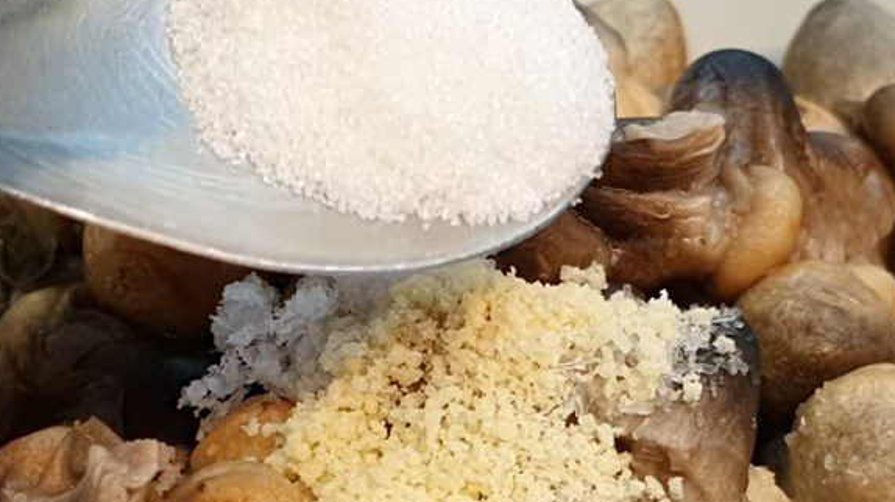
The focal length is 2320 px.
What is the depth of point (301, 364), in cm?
28.7
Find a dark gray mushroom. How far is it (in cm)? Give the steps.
Position in the image: (721, 190)
Edges: (505, 256), (877, 159)
Apparent span = √((877 − 505)² + (256 − 159)²) = 384 px
True span ≈ 5.1 cm
Distance from the camera = focal length × true span / apparent span = 2320 × 5.1 / 384 = 30.8 cm
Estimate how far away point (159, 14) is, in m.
0.29
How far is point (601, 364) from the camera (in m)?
0.28
